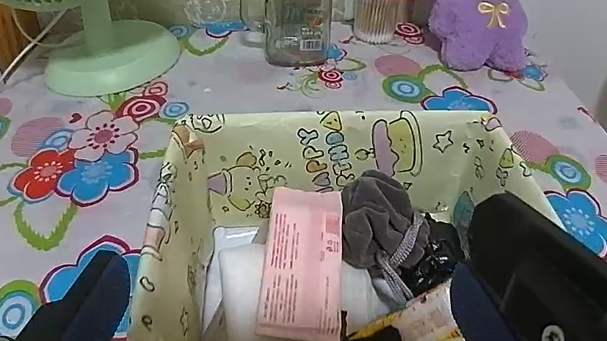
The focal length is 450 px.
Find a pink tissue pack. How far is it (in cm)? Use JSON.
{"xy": [301, 268], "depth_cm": 21.9}
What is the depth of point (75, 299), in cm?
8.7
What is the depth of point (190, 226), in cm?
24.1
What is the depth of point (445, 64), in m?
0.530
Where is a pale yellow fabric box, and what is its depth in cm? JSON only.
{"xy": [223, 169], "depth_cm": 27.5}
